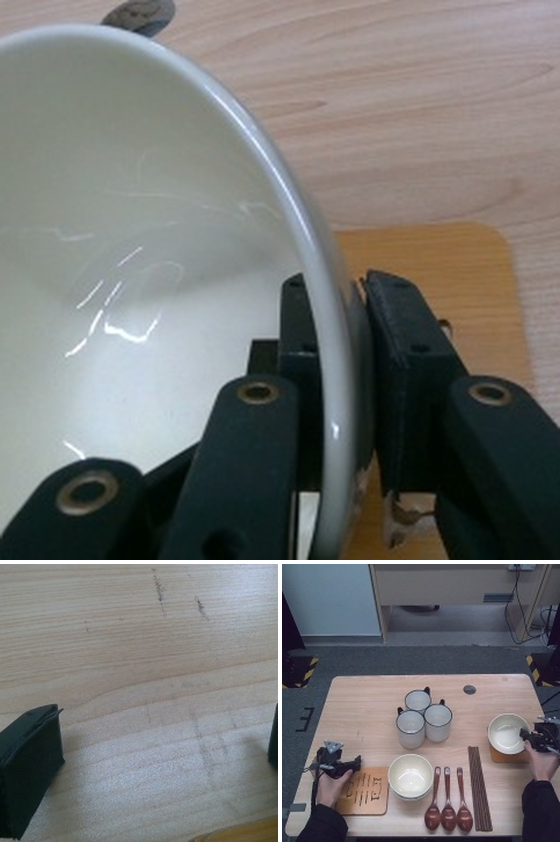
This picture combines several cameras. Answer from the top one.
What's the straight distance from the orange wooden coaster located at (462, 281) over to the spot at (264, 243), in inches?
I'd say 2.6 inches.
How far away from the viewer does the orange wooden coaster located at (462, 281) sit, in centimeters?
Around 16.6 centimeters.
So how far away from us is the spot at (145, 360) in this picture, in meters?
It's 0.182 meters away.
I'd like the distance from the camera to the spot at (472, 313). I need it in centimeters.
The camera is 16.0 centimeters from the spot at (472, 313).
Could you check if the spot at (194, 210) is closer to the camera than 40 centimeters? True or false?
True
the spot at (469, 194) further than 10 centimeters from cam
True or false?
True
